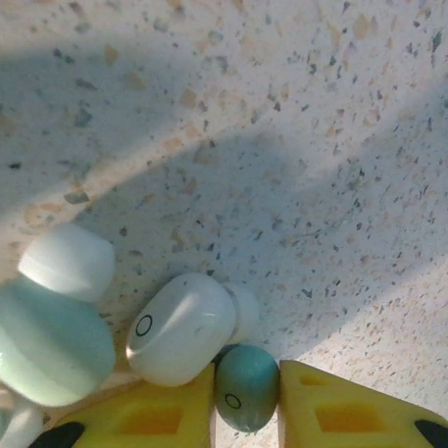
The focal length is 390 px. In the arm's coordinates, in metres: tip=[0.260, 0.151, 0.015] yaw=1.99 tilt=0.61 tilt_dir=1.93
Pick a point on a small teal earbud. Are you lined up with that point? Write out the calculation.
Small teal earbud: at (246, 385)
Going straight down, the gripper lands at: (246, 381)
Gap right in the picture ≈ -0.005 m
Gap up in the picture ≈ 0.009 m
Picture right, in the arm's axes = (cos(yaw), sin(yaw)) = (cos(1.99), sin(1.99)) = (-0.407, 0.913)
Picture up, in the arm's axes = (-sin(yaw), cos(yaw)) = (-0.913, -0.407)
Move = gap right × picture right + gap up × picture up = -0.005 × (-0.407, 0.913) + 0.009 × (-0.913, -0.407) = (-0.006, -0.008) m
New position = tip + move = (0.260, 0.151) + (-0.006, -0.008) = (0.254, 0.143) m
Distance to move = √((-0.006)² + (-0.008)²) = 0.010 m
Lined up (within 0.02 m)? 0.010 < 0.02, so yes
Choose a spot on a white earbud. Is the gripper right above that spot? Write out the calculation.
White earbud: at (182, 328)
Going straight down, the gripper lands at: (246, 381)
Gap right in the picture ≈ -0.017 m
Gap up in the picture ≈ 0.031 m
Picture right, in the arm's axes = (cos(yaw), sin(yaw)) = (cos(1.99), sin(1.99)) = (-0.407, 0.913)
Picture up, in the arm's axes = (-sin(yaw), cos(yaw)) = (-0.913, -0.407)
Move = gap right × picture right + gap up × picture up = -0.017 × (-0.407, 0.913) + 0.031 × (-0.913, -0.407) = (-0.021, -0.028) m
New position = tip + move = (0.260, 0.151) + (-0.021, -0.028) = (0.239, 0.123) m
Distance to move = √((-0.021)² + (-0.028)²) = 0.035 m
Lined up (within 0.02 m)? 0.035 ≥ 0.02, so no
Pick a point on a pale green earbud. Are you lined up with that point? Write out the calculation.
Pale green earbud: at (42, 338)
Going straight down, the gripper lands at: (246, 381)
Gap right in the picture ≈ -0.038 m
Gap up in the picture ≈ 0.040 m
Picture right, in the arm's axes = (cos(yaw), sin(yaw)) = (cos(1.99), sin(1.99)) = (-0.407, 0.913)
Picture up, in the arm's axes = (-sin(yaw), cos(yaw)) = (-0.913, -0.407)
Move = gap right × picture right + gap up × picture up = -0.038 × (-0.407, 0.913) + 0.040 × (-0.913, -0.407) = (-0.021, -0.051) m
New position = tip + move = (0.260, 0.151) + (-0.021, -0.051) = (0.239, 0.100) m
Distance to move = √((-0.021)² + (-0.051)²) = 0.055 m
Lined up (within 0.02 m)? 0.055 ≥ 0.02, so no
